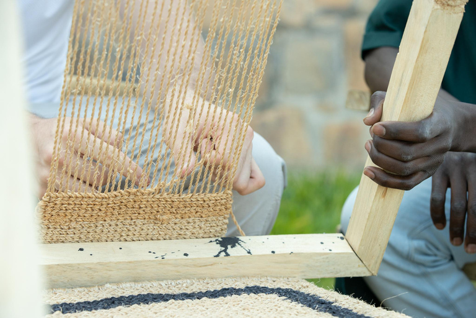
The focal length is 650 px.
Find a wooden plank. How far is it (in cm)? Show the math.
Position in the image: (199, 258)
Edges: (41, 263), (356, 256)
Size in the image = sqrt((356 - 41)**2 + (263 - 256)**2) = 315 px
Physical size ~ 42.0 cm
Depth = focal length * physical size / size in the image = 650 * 42.0 / 315 = 86.7 cm
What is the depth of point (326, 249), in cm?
90.6
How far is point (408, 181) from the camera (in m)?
0.865
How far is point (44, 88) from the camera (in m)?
1.223
